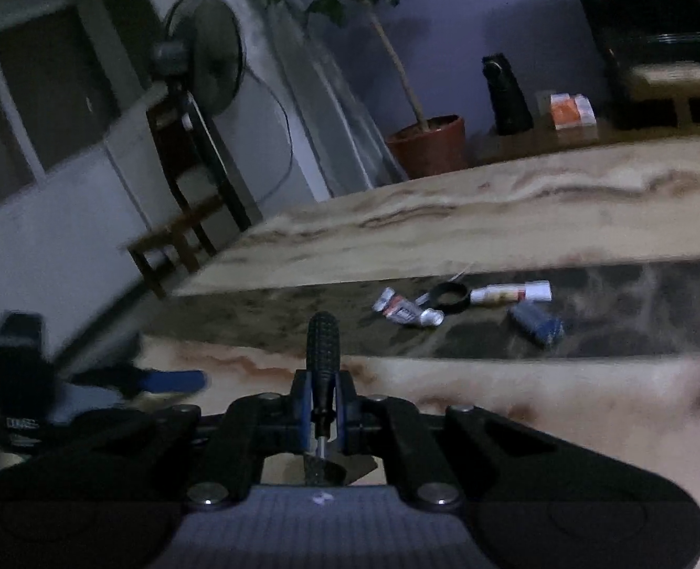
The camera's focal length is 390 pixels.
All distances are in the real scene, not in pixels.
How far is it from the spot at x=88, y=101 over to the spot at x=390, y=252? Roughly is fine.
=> Roughly 2637 millimetres in a straight line.
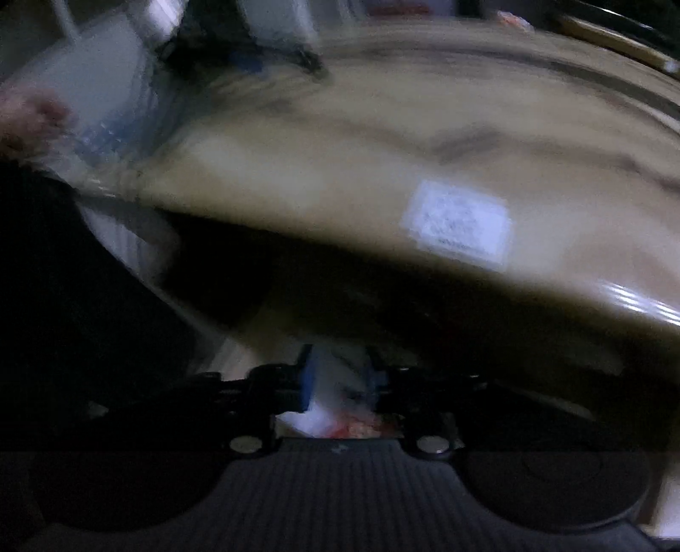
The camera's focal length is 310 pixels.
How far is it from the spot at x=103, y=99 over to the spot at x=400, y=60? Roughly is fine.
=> Roughly 1955 millimetres in a straight line.
